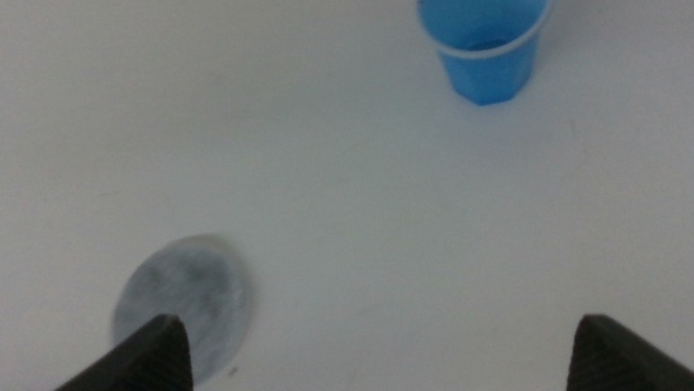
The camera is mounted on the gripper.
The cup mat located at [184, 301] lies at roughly 15.4 in from the camera.
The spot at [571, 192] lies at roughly 14.2 in from the camera.
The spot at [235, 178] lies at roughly 16.5 in from the camera.
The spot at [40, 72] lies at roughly 19.4 in from the camera.
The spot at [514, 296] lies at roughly 13.7 in from the camera.
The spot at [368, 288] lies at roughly 14.6 in from the camera.
